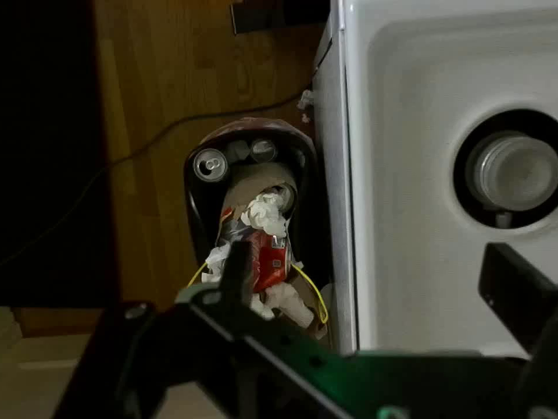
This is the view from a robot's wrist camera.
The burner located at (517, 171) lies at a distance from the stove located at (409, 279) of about 5 in.
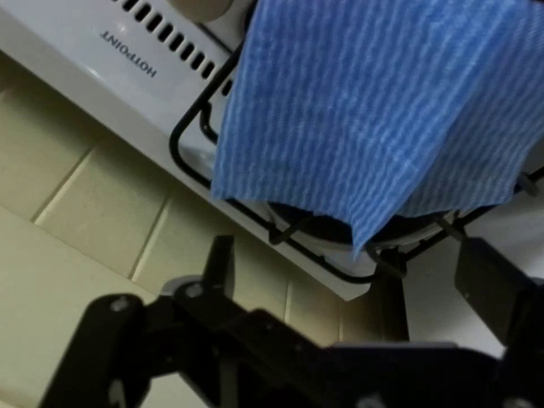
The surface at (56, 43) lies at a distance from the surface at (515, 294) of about 12 in.
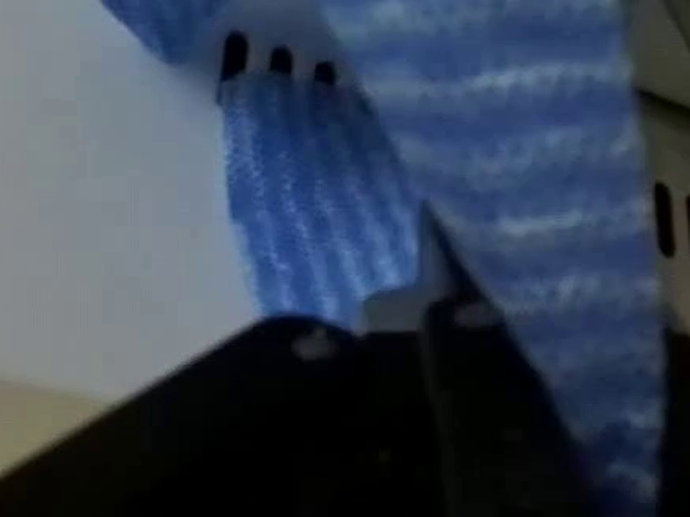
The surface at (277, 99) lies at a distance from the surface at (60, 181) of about 2 in.
